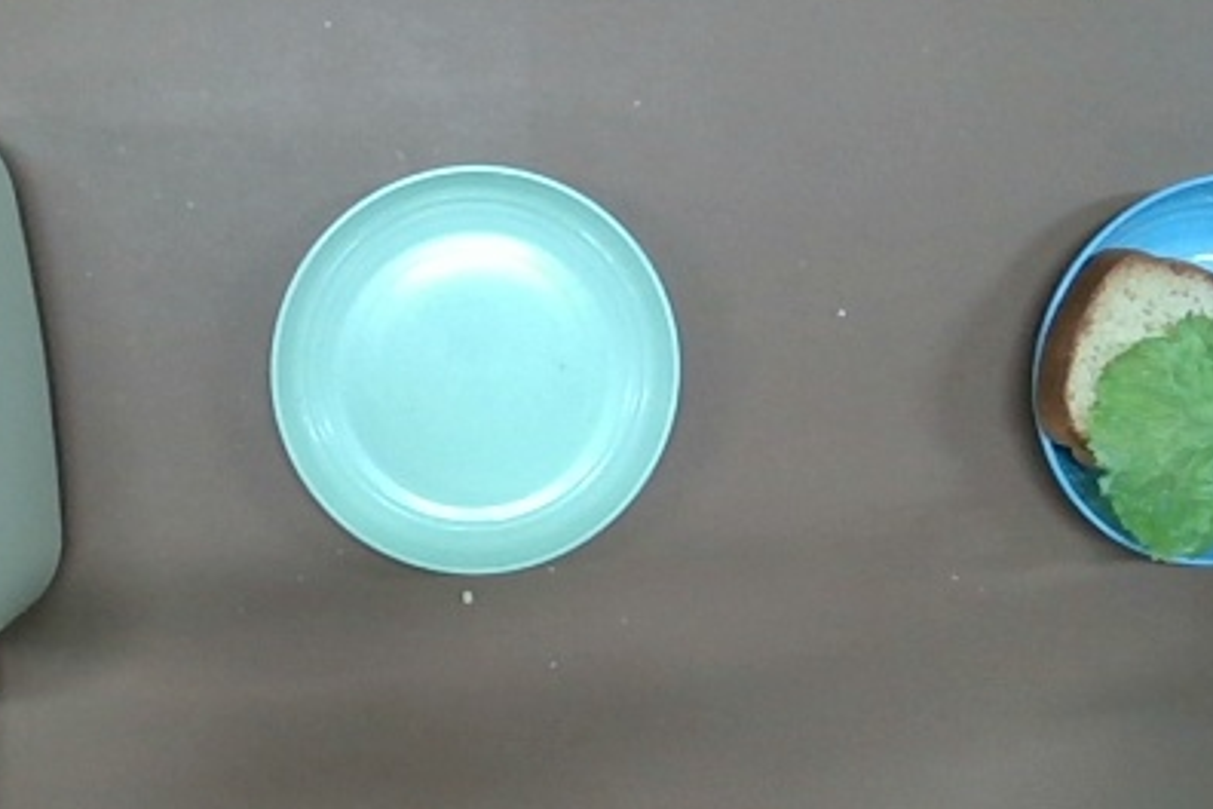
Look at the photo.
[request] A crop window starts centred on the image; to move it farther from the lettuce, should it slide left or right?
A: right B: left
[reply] B
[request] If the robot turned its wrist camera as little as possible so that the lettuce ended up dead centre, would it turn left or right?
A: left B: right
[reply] B
